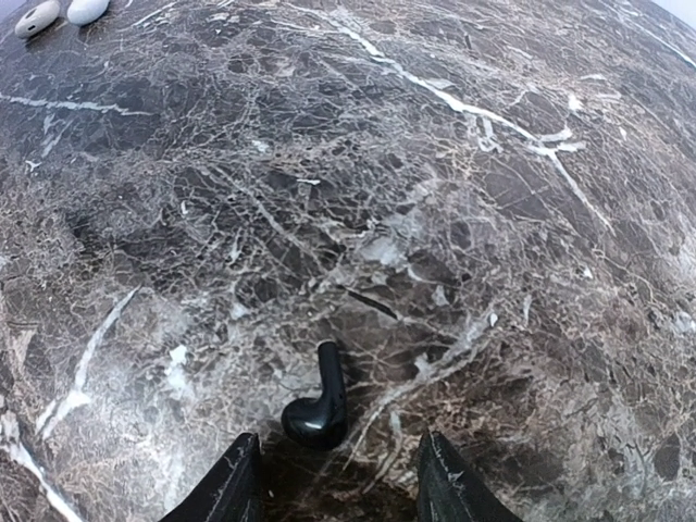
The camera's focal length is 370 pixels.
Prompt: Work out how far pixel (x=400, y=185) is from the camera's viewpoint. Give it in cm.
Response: Estimated at 13.5 cm.

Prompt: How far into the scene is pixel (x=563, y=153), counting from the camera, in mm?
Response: Maybe 141 mm.

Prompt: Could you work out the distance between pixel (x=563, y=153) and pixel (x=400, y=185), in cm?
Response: I'd say 8.0 cm.

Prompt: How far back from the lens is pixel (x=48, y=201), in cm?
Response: Around 14.4 cm.

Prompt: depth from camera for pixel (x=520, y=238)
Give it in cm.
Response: About 12.4 cm from the camera.

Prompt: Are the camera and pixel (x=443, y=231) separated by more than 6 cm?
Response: yep

